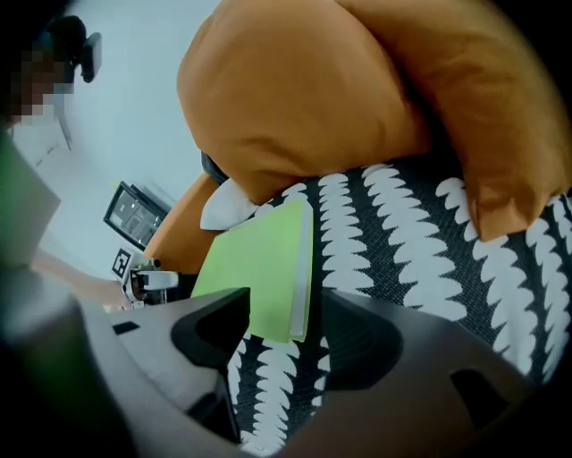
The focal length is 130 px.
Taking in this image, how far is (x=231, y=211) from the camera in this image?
275mm

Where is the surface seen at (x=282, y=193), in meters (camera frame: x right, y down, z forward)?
(-0.006, -0.058, 0.239)

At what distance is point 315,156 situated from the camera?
0.551 ft

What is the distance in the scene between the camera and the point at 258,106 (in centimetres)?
13.1

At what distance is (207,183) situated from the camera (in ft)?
1.37

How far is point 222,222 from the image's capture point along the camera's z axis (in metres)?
0.31

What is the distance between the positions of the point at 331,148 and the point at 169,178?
104.8cm

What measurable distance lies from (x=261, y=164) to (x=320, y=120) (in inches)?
4.05

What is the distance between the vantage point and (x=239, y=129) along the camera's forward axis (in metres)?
0.16

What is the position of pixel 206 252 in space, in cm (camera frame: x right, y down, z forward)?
(-24.8, 8.2, 37.7)

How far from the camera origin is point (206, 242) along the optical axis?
0.38m

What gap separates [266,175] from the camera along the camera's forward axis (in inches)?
8.38

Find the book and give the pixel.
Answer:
(259, 259)

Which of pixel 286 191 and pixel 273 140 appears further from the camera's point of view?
pixel 286 191

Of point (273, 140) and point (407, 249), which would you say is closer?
point (407, 249)

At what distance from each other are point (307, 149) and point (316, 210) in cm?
8.2

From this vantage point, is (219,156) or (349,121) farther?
(219,156)

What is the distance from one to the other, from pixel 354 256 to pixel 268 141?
0.17 metres
